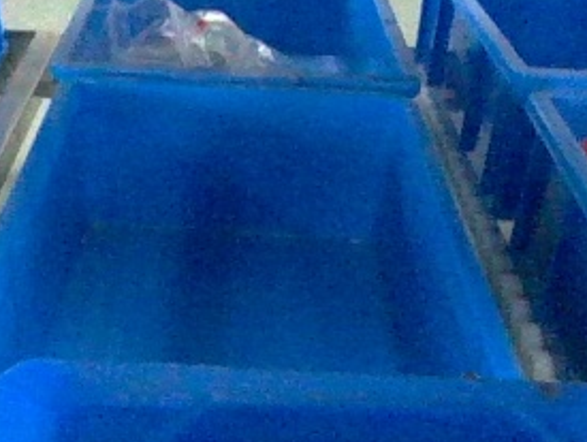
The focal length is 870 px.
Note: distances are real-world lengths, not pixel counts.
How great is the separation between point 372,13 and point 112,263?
427 mm

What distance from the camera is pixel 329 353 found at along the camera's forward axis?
72.5cm

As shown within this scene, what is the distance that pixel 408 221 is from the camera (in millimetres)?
723

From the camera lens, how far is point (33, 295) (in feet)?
2.048

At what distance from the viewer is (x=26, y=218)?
0.584 meters

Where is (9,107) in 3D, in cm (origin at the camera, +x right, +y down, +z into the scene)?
(-35.3, -14.2, 103.4)

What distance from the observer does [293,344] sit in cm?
73.2

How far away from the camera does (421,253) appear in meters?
0.678

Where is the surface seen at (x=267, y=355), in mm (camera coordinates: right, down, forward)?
(-23, 111, 717)

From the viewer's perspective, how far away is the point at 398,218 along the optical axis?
29.80 inches

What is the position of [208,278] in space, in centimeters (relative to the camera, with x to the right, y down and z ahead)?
(-8.0, 5.3, 79.0)

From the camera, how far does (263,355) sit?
2.350ft

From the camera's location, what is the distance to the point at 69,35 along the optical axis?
839 mm
